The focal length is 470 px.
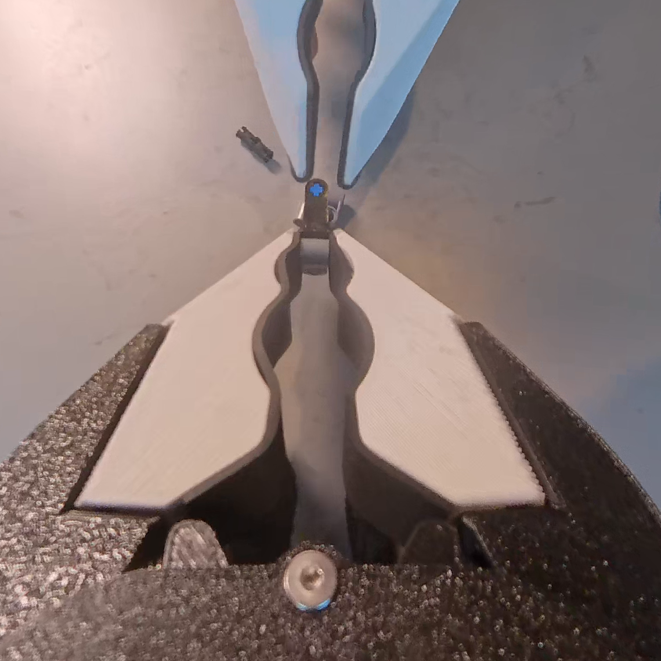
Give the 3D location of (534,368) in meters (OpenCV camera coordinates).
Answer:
(0.069, 0.012, 0.162)

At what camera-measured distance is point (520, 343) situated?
16.4 cm

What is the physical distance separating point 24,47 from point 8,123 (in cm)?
3.7

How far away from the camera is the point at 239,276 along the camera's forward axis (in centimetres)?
11.1

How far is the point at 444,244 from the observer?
170mm

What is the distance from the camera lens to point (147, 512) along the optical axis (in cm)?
6.6

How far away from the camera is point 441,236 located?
0.560 feet

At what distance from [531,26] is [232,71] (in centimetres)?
13.0

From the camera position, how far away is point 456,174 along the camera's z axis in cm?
17.6

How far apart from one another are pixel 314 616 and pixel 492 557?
0.076ft

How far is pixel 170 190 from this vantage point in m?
0.17

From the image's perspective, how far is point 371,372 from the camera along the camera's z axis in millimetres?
87

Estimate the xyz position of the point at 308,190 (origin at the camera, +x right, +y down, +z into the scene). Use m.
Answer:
(-0.007, -0.046, 0.147)

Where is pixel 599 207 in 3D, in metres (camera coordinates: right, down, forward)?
(0.102, -0.048, 0.175)

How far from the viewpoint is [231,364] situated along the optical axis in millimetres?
87
